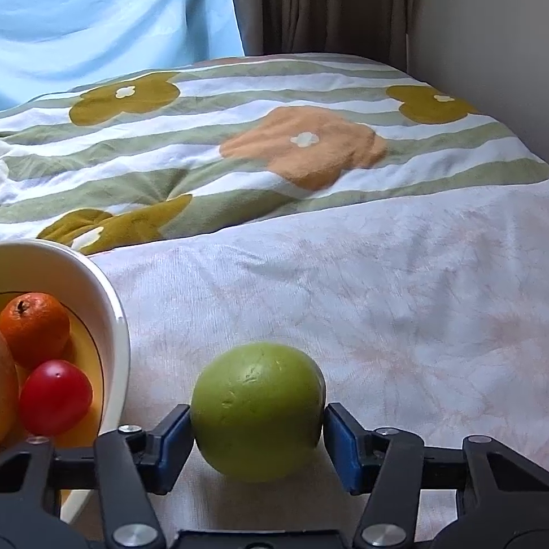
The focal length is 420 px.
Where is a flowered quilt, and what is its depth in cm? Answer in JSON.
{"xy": [212, 152], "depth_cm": 69.3}
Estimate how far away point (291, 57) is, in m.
1.03
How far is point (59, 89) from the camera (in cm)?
115.0
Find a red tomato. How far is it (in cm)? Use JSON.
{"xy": [55, 398], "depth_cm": 15.7}
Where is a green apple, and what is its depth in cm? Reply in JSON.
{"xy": [258, 410], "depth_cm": 12.6}
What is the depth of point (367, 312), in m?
0.21
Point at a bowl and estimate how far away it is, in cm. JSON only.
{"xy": [113, 322], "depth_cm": 17.2}
